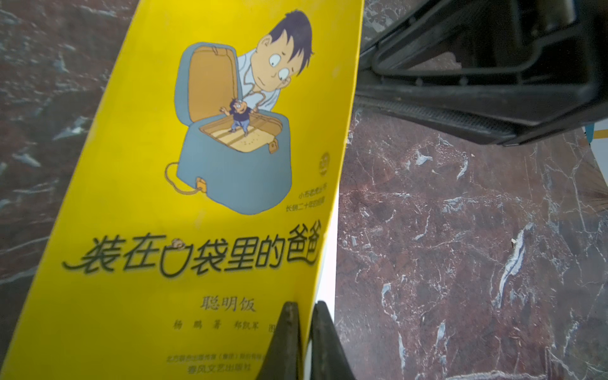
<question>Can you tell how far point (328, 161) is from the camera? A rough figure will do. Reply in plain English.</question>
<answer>The distance from the camera to point (328, 161) is 102 millimetres.</answer>
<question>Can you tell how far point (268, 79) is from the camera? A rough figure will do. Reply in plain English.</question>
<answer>The distance from the camera to point (268, 79) is 134 millimetres.</answer>
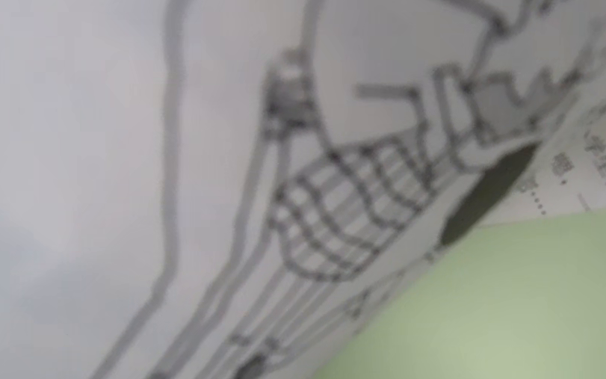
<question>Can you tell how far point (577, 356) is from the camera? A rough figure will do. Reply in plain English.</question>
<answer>The distance from the camera to point (577, 356) is 87 millimetres.</answer>
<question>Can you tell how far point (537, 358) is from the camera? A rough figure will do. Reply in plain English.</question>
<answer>The distance from the camera to point (537, 358) is 90 millimetres.</answer>
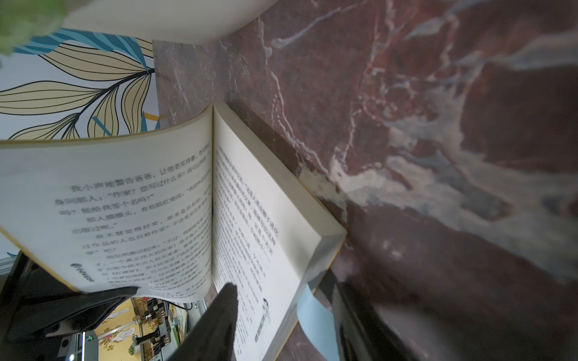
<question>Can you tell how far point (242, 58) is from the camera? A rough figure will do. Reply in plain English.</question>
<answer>The distance from the camera to point (242, 58) is 139 millimetres.</answer>
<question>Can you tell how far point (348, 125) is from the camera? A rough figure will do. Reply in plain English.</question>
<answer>The distance from the camera to point (348, 125) is 80 millimetres.</answer>
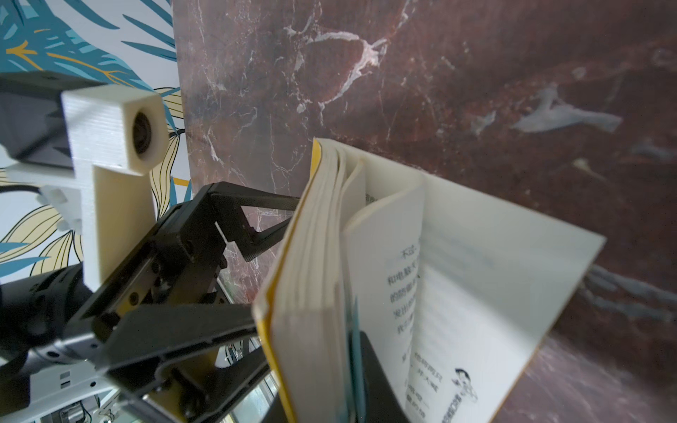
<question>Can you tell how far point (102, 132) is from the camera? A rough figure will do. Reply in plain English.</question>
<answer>The distance from the camera to point (102, 132) is 93 millimetres.</answer>
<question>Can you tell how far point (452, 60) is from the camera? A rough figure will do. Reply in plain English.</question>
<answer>The distance from the camera to point (452, 60) is 103 millimetres.</answer>
